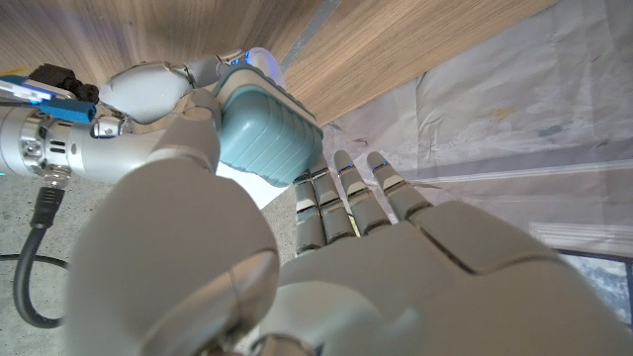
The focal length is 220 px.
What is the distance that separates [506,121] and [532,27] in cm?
12.0

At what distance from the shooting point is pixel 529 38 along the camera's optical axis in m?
0.311

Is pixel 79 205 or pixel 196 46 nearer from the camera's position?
pixel 196 46

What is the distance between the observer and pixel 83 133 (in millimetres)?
178

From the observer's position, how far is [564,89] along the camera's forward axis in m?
0.280

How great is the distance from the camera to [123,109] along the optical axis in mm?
180

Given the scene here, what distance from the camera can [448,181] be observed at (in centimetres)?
39.2

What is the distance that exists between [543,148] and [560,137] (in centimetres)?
1.8

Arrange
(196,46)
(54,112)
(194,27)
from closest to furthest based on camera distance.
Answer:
(54,112) < (194,27) < (196,46)

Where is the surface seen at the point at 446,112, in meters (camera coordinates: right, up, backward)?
(0.245, 0.120, -0.400)

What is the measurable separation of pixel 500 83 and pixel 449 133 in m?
0.091

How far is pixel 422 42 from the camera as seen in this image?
1.124 ft

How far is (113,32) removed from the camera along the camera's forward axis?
0.899 feet

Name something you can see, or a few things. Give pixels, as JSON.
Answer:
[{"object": "case", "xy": [269, 137]}]

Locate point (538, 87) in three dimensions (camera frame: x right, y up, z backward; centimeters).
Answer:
(30.9, 12.1, -30.0)

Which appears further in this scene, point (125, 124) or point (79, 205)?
point (79, 205)

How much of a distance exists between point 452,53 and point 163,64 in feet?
1.419

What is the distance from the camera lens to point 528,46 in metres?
0.312
